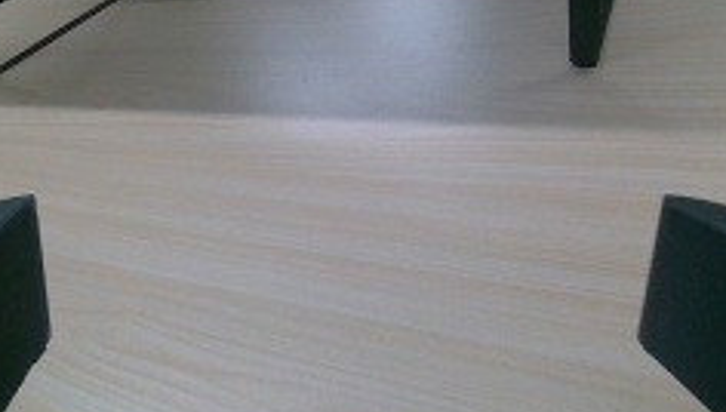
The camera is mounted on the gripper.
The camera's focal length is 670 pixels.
**Question:** How far does point x=281, y=241 sit from point x=367, y=158 in cm? Roughly is fine. Use a full sentence.
**Answer:** The distance separating point x=367, y=158 and point x=281, y=241 is roughly 7 cm.

**Question:** Checking: how far is point x=226, y=333 from my camera right now in cm? Roughly is fine. Use a full sentence.
**Answer:** The depth of point x=226, y=333 is 24 cm.

**Question:** Based on this photo, what's the distance between point x=226, y=333 and point x=484, y=4 in cm? Roughly is fine. Use a full sentence.
**Answer:** In the real scene, point x=226, y=333 and point x=484, y=4 are separated by 32 cm, point to point.

**Question:** What's the camera depth reading for point x=219, y=19 in cm? Roughly is fine. Use a full sentence.
**Answer:** From the lens, point x=219, y=19 is about 54 cm away.

**Question:** Tell me the distance from the viewpoint to point x=155, y=69. [cm] Roughly is fine. Use a full sentence.
**Answer:** The z-distance from the camera to point x=155, y=69 is 47 cm.

**Question:** distance from point x=226, y=296 to point x=219, y=19 in cm? Roughly is fine. Use a full sentence.
**Answer:** Point x=219, y=19 lies at a distance from point x=226, y=296 of about 35 cm.

